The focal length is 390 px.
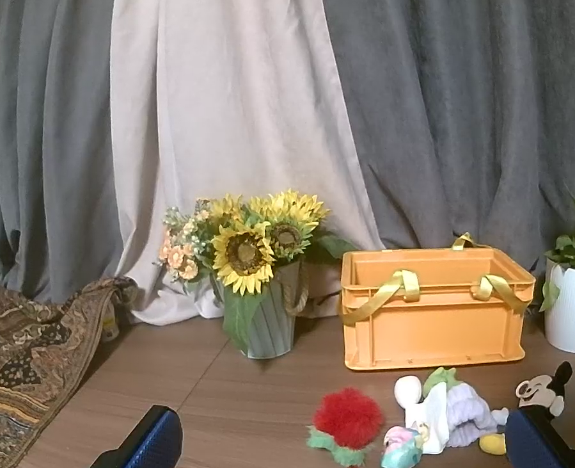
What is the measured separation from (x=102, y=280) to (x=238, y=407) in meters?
0.468

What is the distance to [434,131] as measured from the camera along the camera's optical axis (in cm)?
64.7

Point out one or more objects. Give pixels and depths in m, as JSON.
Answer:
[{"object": "red fuzzy toy", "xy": [348, 417], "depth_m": 0.389}, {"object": "mouse doll", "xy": [544, 392], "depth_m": 0.369}, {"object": "lilac plush", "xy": [456, 414], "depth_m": 0.372}, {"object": "orange crate", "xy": [430, 320], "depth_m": 0.534}]

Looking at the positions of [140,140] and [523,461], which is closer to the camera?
[523,461]

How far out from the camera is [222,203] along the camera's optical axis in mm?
627

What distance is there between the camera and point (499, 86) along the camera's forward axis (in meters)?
0.583

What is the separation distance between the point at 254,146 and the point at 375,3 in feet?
1.121

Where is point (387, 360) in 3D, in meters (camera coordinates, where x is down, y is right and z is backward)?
(0.190, 0.150, -0.562)

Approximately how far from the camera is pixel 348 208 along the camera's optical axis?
2.348ft

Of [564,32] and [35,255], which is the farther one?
[35,255]

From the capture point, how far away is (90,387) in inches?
23.36

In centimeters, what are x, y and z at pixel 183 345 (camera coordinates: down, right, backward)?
(20.7, -20.4, -72.0)

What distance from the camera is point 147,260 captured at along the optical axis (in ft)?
2.758

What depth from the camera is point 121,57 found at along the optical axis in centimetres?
69.5

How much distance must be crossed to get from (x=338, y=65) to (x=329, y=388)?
0.578 meters

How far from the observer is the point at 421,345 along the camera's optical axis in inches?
21.53

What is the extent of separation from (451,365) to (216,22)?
71.6cm

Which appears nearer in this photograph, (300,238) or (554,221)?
(300,238)
